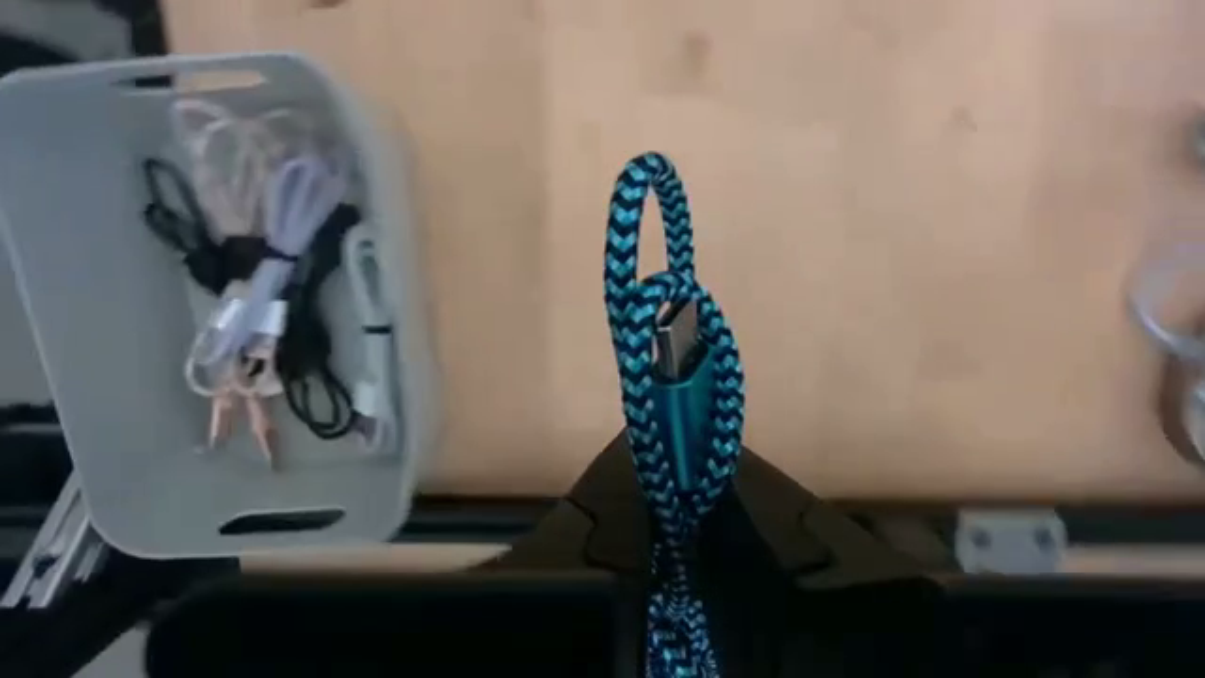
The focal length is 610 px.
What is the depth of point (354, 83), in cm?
30.3
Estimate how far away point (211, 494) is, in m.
0.287
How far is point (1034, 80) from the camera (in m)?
0.282
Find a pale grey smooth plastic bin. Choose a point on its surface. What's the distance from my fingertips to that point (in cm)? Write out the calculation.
Where the fingertips would meet: at (664, 447), depth ≈ 10.9 cm
Pale grey smooth plastic bin: at (110, 302), depth ≈ 27.1 cm
Forward = object depth − fingertip depth = 27.1 − 10.9 = 16.2 cm
Right of the fingertips ≈ -23.2 cm
Down from the fingertips ≈ -3.7 cm
Distance = √(forward² + right² + down²) = √(16.2² + (-23.2)² + (-3.7)²) = 28.5 cm
